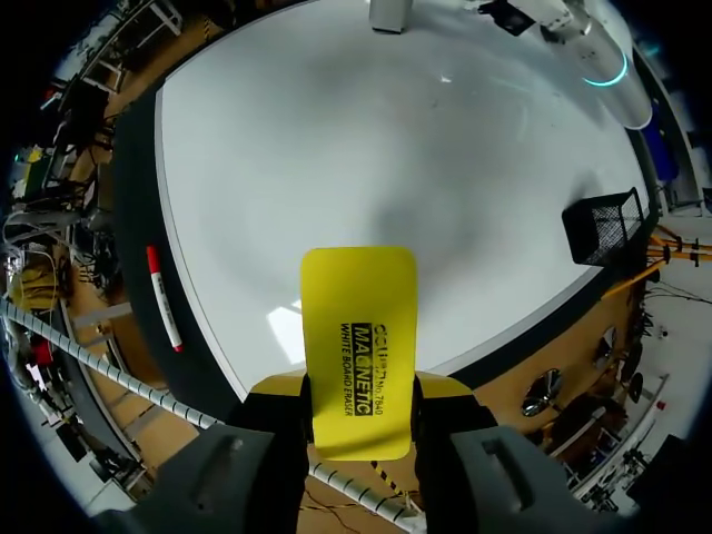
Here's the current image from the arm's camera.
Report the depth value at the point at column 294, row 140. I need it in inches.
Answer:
8.0 in
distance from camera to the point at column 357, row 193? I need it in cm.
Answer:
20.9 cm
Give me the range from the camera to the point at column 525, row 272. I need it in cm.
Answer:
21.4 cm
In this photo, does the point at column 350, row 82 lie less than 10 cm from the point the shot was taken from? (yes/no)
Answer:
No
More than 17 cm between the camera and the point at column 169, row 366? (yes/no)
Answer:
Yes
